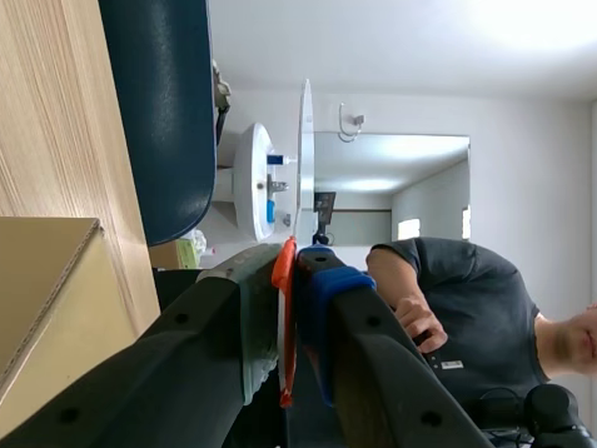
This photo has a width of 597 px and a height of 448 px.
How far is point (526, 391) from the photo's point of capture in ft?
3.288

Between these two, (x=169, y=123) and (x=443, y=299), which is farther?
(x=443, y=299)

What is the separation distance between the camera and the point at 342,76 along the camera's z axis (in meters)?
2.411

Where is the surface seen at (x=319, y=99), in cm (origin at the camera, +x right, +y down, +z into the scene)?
(11.6, -64.9, 260.3)

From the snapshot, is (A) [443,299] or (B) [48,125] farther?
(A) [443,299]

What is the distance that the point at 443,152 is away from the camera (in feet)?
8.833

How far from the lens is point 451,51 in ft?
6.799

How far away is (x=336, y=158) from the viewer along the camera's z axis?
9.440 ft

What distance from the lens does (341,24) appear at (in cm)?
192.4

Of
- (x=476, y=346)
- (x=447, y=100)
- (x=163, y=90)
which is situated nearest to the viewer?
(x=163, y=90)

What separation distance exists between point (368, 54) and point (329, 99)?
0.477 m

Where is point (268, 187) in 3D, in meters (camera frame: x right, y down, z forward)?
(-0.146, -0.183, 2.508)

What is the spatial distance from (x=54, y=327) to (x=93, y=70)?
13.09 inches

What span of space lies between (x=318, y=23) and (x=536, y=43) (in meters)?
0.887

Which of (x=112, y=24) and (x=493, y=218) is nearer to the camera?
(x=112, y=24)

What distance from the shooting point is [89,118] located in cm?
41.6

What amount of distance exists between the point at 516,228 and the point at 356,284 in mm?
2672

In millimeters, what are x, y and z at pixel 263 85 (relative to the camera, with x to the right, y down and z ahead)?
(-174, -708, 2582)

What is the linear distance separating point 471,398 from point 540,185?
1.867 meters

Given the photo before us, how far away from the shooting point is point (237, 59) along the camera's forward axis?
2279 millimetres

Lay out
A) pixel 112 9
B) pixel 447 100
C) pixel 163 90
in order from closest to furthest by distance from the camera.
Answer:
pixel 112 9 < pixel 163 90 < pixel 447 100

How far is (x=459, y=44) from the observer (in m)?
2.004

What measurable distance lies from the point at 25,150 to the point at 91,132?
0.104 m
